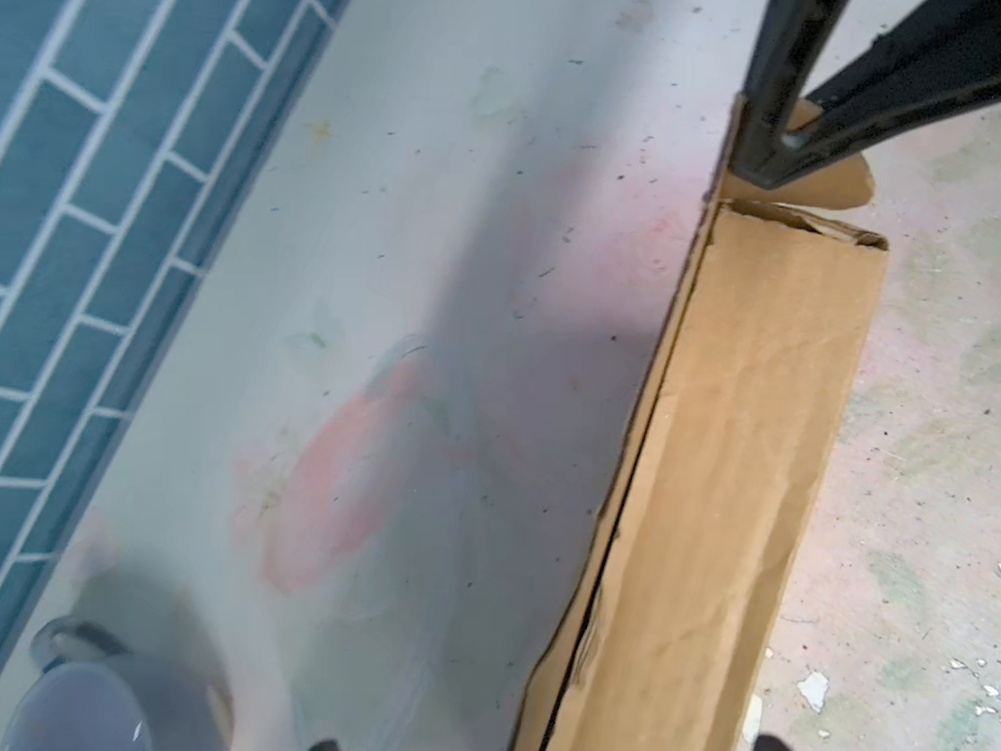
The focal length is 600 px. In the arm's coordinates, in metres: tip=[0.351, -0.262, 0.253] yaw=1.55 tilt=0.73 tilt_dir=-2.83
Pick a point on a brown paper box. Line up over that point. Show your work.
Brown paper box: at (644, 675)
Where the gripper would land: (623, 657)
Offset right in the image: about 0.005 m
Offset up in the image: about -0.004 m
Image right, in the arm's axes = (cos(yaw), sin(yaw)) = (cos(1.55), sin(1.55)) = (0.021, 1.000)
Image up, in the arm's axes = (-sin(yaw), cos(yaw)) = (-1.000, 0.021)
Move = offset right * image right + offset up * image up = 0.005 * (0.021, 1.000) + (-0.004) * (-1.000, 0.021) = (0.004, 0.005) m
New position = tip + move = (0.351, -0.262) + (0.004, 0.005) = (0.355, -0.257) m
Distance to move = sqrt(0.004^2 + 0.005^2) = 0.006 m
Lined up to begin with (within 0.02 m)? 0.006 < 0.02, so yes
